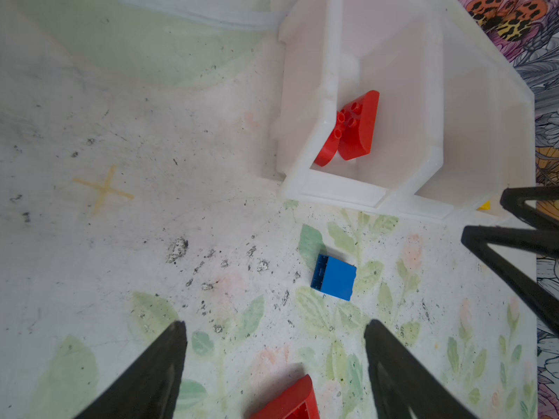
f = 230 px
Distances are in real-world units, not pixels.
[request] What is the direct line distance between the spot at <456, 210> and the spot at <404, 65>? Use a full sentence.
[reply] The distance of the spot at <456, 210> from the spot at <404, 65> is about 16.3 cm.
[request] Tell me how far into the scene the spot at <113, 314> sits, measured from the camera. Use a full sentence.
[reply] Seen from the camera, the spot at <113, 314> lies at a depth of 14.7 cm.
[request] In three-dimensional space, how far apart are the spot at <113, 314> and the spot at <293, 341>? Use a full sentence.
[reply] distance from the spot at <113, 314> to the spot at <293, 341> is roughly 13.9 cm
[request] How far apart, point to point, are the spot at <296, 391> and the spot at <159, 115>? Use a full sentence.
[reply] The spot at <159, 115> lies at a distance from the spot at <296, 391> of about 22.8 cm.
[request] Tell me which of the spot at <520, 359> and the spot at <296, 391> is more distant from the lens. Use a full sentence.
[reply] Comparing the spot at <296, 391> and the spot at <520, 359>, the more distant object is the spot at <520, 359>.
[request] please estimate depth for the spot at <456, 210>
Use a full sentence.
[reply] In camera coordinates, the spot at <456, 210> has a depth of 27.0 cm.
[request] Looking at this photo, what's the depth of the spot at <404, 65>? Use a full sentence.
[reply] The camera is separated from the spot at <404, 65> by 21.3 cm.
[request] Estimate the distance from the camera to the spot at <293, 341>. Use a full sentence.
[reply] Looking through the camera, the spot at <293, 341> is about 21.0 cm away.
